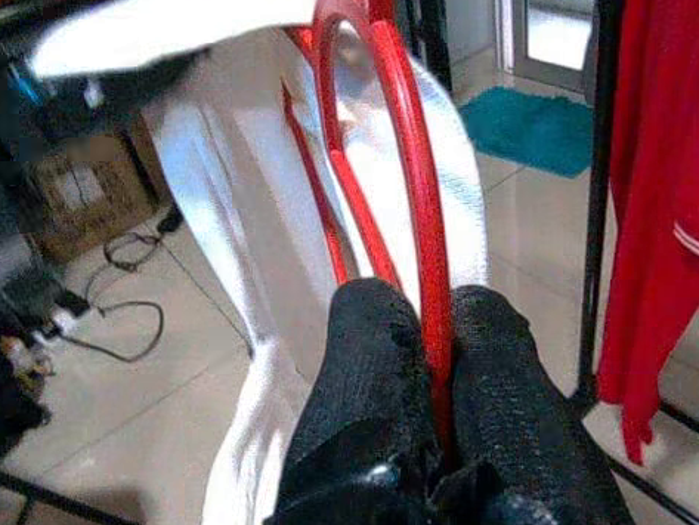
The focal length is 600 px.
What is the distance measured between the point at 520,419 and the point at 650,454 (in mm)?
1000

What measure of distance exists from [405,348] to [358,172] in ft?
0.274

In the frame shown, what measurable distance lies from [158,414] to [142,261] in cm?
53.4

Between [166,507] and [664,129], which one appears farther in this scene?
[166,507]

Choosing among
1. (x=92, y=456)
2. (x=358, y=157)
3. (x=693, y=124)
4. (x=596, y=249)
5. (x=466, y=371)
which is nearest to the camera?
(x=466, y=371)

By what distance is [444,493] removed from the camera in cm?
6.3

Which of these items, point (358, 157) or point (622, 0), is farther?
point (622, 0)

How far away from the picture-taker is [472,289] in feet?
0.298

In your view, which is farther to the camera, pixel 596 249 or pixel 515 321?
pixel 596 249

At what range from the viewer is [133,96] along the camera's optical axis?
0.647 ft

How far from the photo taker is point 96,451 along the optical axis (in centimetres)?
111.5

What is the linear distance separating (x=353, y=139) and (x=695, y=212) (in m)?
0.380

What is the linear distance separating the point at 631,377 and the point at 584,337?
0.754 ft

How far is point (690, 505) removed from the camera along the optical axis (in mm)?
848

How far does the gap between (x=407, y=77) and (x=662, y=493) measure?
974mm

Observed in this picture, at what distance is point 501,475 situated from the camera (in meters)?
0.063

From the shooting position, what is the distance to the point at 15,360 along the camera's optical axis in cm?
136.8

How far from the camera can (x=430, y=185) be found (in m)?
0.076

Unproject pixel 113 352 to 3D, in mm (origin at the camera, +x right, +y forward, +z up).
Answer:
(-511, 1311, -193)

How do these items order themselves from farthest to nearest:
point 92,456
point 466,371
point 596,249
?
point 92,456, point 596,249, point 466,371

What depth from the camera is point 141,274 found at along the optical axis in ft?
4.963

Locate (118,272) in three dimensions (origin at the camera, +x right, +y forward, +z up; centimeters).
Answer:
(-58.8, 154.3, -2.5)

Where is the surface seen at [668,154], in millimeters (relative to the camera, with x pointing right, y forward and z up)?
(271, 493, 92)
